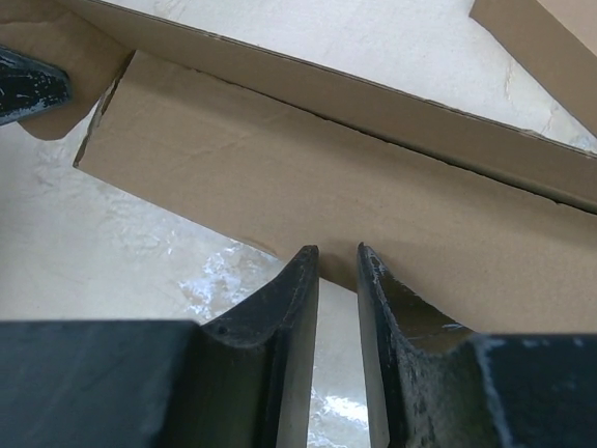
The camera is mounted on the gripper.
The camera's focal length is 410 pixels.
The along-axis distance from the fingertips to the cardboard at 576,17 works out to 20 centimetres.
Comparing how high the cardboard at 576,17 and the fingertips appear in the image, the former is higher.
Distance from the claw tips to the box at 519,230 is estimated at 7 centimetres.
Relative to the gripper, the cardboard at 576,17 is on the right.
